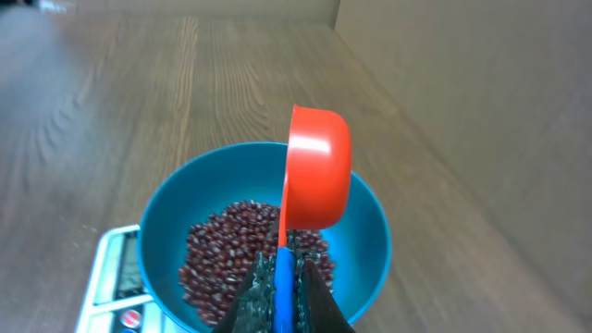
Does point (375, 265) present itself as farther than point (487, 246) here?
No

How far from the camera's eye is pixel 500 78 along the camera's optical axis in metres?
0.354

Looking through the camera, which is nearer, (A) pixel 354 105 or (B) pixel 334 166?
(B) pixel 334 166

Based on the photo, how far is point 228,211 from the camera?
27.1 centimetres

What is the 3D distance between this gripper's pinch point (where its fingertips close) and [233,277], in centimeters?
14.2

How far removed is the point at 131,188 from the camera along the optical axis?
34.5cm

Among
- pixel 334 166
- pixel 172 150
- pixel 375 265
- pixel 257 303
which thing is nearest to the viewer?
pixel 257 303

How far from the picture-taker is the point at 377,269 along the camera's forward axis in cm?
19.2

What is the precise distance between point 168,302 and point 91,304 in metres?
0.106

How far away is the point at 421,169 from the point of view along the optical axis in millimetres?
430

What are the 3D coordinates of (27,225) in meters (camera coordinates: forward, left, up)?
(0.295, 0.264, -0.059)

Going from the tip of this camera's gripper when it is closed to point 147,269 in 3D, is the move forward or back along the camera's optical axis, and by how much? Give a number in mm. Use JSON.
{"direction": "forward", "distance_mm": 80}

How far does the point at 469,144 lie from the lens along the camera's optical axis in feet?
1.338

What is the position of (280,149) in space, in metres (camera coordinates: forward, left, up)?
(0.267, 0.011, 0.014)

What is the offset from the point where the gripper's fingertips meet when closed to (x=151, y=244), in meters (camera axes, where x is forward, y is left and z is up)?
(0.099, 0.092, -0.017)

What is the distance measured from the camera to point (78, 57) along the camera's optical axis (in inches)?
22.50

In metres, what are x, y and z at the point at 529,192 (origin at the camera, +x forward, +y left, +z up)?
(0.328, -0.260, -0.030)

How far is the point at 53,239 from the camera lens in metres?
0.287

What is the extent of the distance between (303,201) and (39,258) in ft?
0.933

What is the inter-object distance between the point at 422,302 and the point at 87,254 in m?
0.317

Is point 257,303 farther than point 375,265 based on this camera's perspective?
No

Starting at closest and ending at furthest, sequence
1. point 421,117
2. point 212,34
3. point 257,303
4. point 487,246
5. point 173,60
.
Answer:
point 257,303, point 487,246, point 421,117, point 173,60, point 212,34

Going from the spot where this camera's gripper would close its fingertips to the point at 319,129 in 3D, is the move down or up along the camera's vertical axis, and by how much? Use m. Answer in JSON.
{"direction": "up", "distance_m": 0.051}

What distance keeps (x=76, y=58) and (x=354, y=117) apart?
53.8 centimetres

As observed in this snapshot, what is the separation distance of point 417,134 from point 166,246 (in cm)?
42.7

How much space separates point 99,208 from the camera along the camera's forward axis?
319 millimetres

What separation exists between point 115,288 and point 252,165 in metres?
0.151
